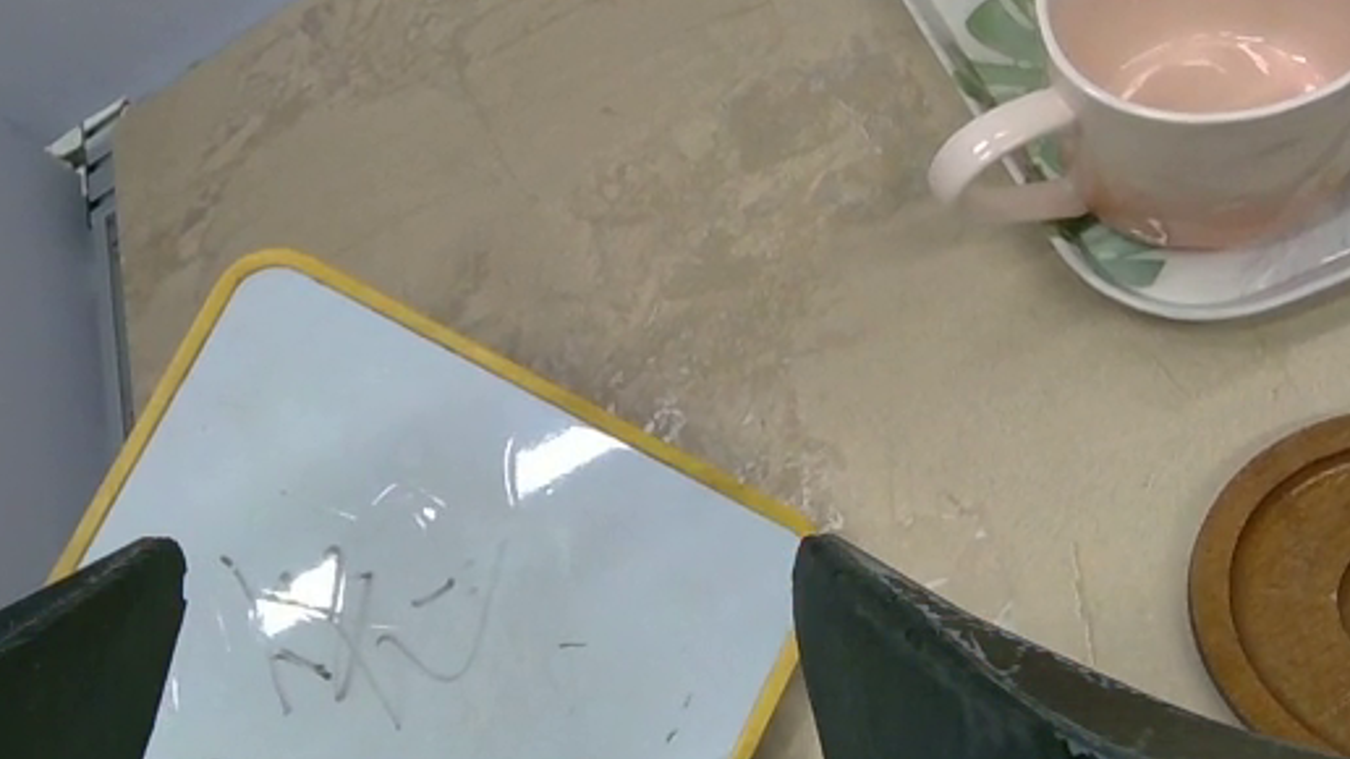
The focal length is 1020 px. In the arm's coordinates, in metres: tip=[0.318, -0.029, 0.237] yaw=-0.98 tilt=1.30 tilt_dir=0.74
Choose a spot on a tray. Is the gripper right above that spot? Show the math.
Tray: at (974, 11)
Going straight down, the gripper lands at: (819, 718)
Error right in the picture ≈ 0.090 m
Error up in the picture ≈ 0.248 m
Picture right, in the arm's axes = (cos(yaw), sin(yaw)) = (cos(-0.98), sin(-0.98)) = (0.557, -0.830)
Picture up, in the arm's axes = (-sin(yaw), cos(yaw)) = (0.830, 0.557)
Move = error right · picture right + error up · picture up = 0.090 · (0.557, -0.830) + 0.248 · (0.830, 0.557) = (0.256, 0.063) m
Goal = tip + move = (0.318, -0.029) + (0.256, 0.063) = (0.574, 0.034) m
Distance to move = √(0.256² + 0.063²) = 0.264 m
Lined up (within 0.02 m)? 0.264 ≥ 0.02, so no
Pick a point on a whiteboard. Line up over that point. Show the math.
Whiteboard: at (485, 639)
Going straight down, the gripper lands at: (819, 718)
Error right in the picture ≈ -0.082 m
Error up in the picture ≈ 0.020 m
Picture right, in the arm's axes = (cos(yaw), sin(yaw)) = (cos(-0.98), sin(-0.98)) = (0.557, -0.830)
Picture up, in the arm's axes = (-sin(yaw), cos(yaw)) = (0.830, 0.557)
Move = error right · picture right + error up · picture up = -0.082 · (0.557, -0.830) + 0.020 · (0.830, 0.557) = (-0.029, 0.079) m
Goal = tip + move = (0.318, -0.029) + (-0.029, 0.079) = (0.289, 0.050) m
Distance to move = √((-0.029)² + 0.079²) = 0.084 m
Lined up before the move (within 0.02 m)? 0.084 ≥ 0.02, so no
